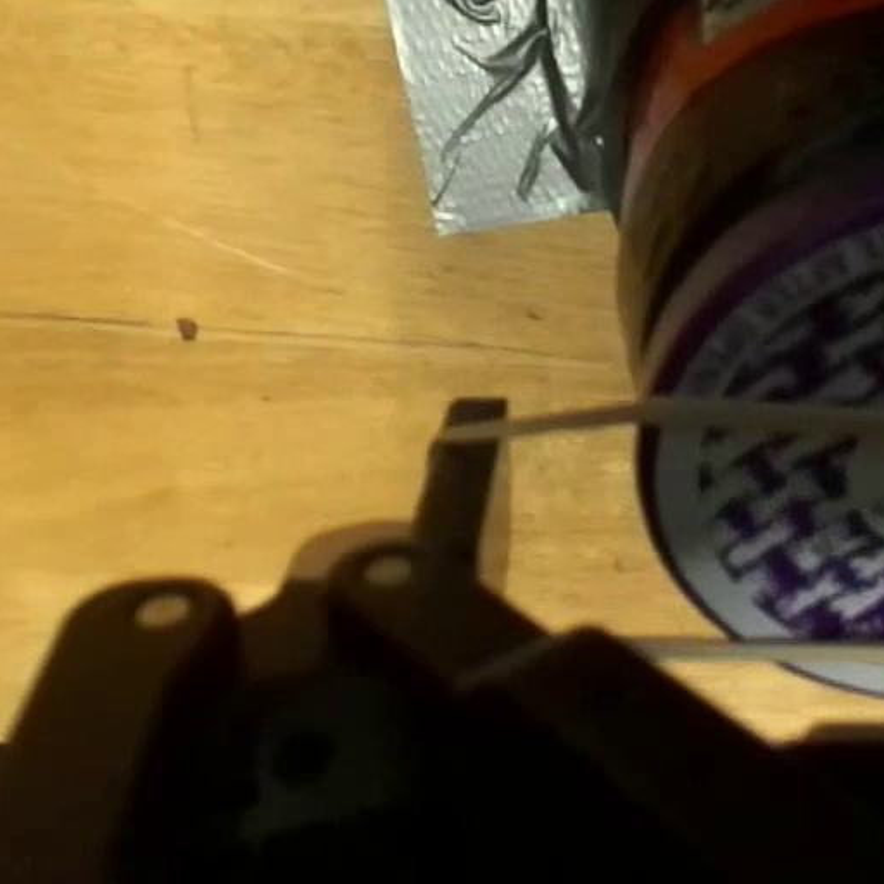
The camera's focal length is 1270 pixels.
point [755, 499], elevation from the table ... 13.0 cm
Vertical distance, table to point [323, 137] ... 0.0 cm
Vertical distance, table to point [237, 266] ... 0.0 cm
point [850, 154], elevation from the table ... 11.8 cm
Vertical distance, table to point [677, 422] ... 13.2 cm
